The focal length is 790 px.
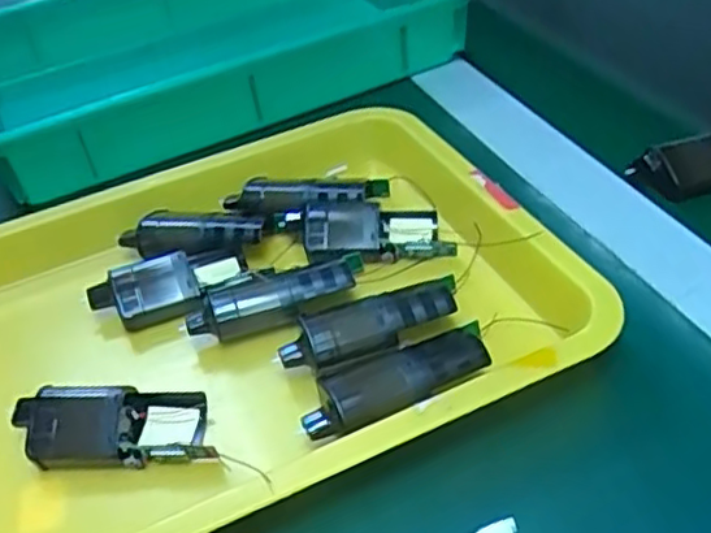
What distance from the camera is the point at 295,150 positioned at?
0.52m

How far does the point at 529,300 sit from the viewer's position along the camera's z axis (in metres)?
0.40

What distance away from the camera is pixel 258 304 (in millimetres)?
414

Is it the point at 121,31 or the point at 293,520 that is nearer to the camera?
the point at 293,520

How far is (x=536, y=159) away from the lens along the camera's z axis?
557 mm

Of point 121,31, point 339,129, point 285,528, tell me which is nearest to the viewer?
point 285,528

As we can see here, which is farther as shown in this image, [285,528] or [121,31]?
[121,31]

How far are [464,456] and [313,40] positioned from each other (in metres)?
0.34

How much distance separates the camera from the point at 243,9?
30.68 inches

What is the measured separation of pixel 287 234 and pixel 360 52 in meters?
0.19

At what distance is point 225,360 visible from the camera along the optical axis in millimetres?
416

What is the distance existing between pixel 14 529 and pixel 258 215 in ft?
0.70

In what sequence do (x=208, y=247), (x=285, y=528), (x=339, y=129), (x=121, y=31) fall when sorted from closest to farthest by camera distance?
(x=285, y=528), (x=208, y=247), (x=339, y=129), (x=121, y=31)

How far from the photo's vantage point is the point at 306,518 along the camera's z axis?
0.33 meters

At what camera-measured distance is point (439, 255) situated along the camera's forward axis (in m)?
0.45

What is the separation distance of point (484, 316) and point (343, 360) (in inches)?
3.06

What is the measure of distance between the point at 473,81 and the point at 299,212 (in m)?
0.22

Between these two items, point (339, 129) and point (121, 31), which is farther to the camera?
point (121, 31)

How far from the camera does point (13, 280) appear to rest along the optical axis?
480 mm

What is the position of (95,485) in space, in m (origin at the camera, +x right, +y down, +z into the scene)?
(-0.118, 0.099, 0.361)

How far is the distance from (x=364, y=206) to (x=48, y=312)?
7.97 inches

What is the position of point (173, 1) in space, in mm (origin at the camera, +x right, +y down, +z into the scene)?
(-164, -238, 717)

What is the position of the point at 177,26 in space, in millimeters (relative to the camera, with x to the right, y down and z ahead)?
(-167, -225, 745)
